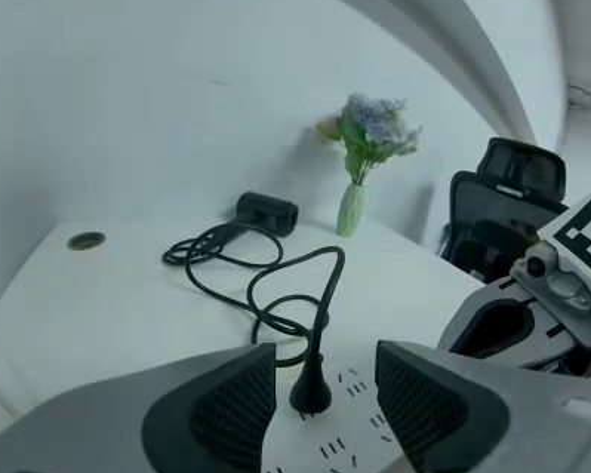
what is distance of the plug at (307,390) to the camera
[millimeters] 127 millimeters
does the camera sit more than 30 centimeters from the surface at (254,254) yes
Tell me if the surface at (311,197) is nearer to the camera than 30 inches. yes
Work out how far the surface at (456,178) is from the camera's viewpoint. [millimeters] 773 millimeters
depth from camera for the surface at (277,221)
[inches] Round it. 18 inches
